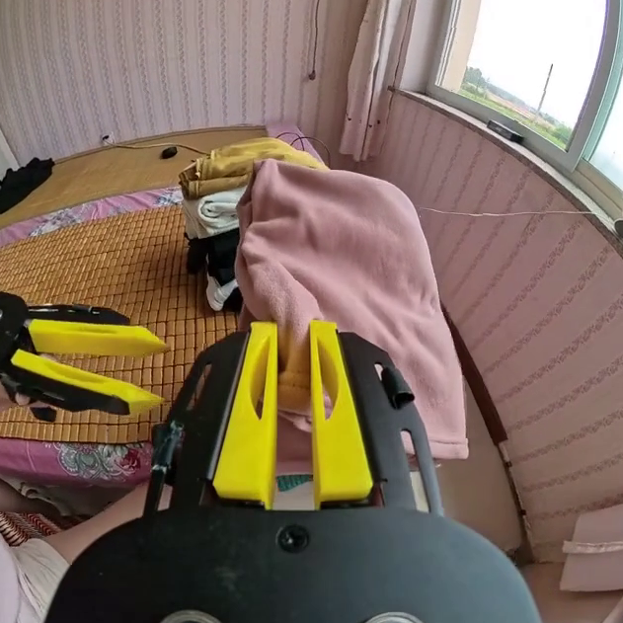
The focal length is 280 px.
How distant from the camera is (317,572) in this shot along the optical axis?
3.6 centimetres

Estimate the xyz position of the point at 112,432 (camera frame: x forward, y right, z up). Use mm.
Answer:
(373, -344, -208)

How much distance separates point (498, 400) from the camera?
0.913 m

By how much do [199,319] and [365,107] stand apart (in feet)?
4.728

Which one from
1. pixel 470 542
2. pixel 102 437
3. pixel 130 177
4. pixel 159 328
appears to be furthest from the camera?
pixel 130 177

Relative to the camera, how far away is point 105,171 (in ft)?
3.313

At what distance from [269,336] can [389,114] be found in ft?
5.586

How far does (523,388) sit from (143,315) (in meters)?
1.176

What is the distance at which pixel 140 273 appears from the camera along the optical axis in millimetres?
611

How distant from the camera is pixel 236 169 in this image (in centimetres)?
45.9

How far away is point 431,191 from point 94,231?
1.367 m

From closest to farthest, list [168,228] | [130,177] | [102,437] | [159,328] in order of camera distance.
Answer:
1. [102,437]
2. [159,328]
3. [168,228]
4. [130,177]

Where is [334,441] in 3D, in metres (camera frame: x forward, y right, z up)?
(0.068, 0.006, -0.034)

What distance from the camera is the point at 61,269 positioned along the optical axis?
1.969 feet

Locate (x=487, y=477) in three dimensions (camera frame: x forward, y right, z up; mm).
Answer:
(813, 678, -615)

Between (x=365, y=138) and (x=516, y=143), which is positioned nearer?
(x=516, y=143)

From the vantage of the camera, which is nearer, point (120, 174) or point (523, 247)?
point (523, 247)

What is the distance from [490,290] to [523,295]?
153mm

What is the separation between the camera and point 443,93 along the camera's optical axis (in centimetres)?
106.1

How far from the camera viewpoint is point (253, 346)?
99mm

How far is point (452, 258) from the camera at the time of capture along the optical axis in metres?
1.104

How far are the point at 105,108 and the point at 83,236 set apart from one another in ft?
3.781

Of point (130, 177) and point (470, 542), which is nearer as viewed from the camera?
point (470, 542)
